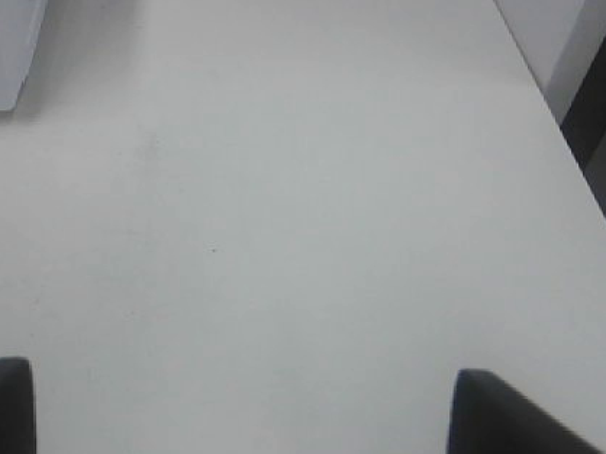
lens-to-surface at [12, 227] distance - 44.0 cm
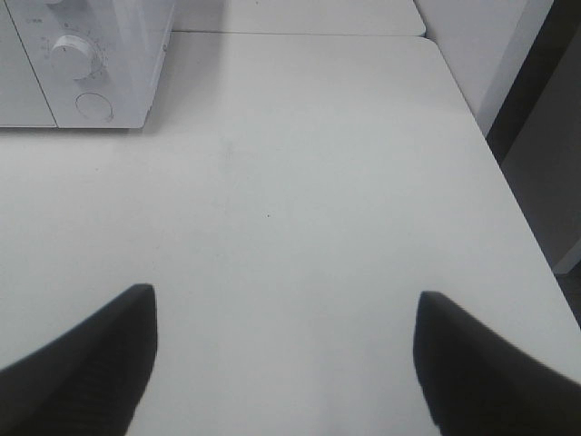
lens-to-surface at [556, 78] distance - 112.7 cm
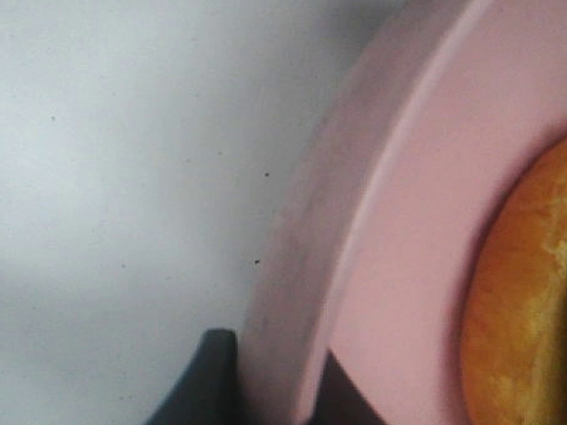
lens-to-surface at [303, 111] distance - 22.1 cm
